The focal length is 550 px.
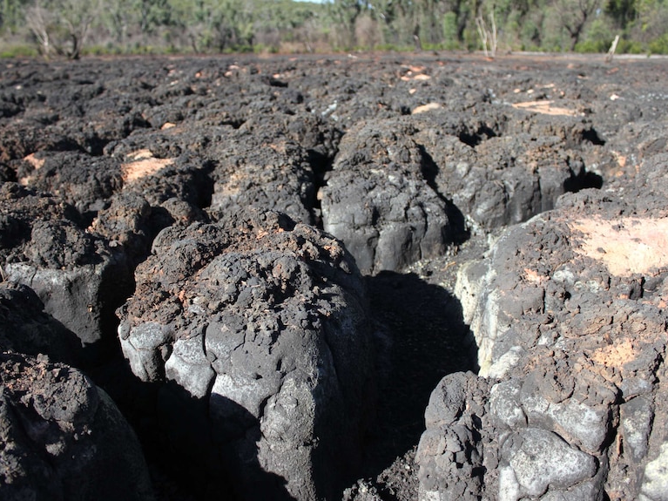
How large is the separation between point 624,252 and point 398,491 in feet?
8.98

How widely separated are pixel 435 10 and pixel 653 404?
37046 mm

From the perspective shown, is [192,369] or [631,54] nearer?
[192,369]

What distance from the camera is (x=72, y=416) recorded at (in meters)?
2.75

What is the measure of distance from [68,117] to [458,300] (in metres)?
9.38

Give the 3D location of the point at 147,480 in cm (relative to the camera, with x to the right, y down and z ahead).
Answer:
(-106, 130, 314)

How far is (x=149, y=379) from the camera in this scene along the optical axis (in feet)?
12.5

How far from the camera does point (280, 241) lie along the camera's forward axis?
14.9 feet

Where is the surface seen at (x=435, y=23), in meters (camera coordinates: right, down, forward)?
(6.69, -14.93, 36.50)

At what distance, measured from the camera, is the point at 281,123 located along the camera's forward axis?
362 inches

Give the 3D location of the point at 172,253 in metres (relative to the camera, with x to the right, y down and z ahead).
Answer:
(-1.28, 0.02, 4.40)

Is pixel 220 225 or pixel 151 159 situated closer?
pixel 220 225

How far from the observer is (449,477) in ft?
10.7

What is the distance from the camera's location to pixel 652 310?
363 centimetres

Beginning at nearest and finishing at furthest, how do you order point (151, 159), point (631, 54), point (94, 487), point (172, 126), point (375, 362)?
point (94, 487) < point (375, 362) < point (151, 159) < point (172, 126) < point (631, 54)

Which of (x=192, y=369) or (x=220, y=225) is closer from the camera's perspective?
(x=192, y=369)

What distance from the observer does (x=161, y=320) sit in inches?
148

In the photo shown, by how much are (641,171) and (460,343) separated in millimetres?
3605

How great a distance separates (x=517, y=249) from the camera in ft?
16.2

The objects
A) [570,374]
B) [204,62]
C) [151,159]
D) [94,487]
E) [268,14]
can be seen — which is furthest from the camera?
[268,14]

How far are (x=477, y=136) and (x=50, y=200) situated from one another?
6441mm

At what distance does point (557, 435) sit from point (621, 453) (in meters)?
0.35

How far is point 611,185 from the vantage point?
6.65 metres
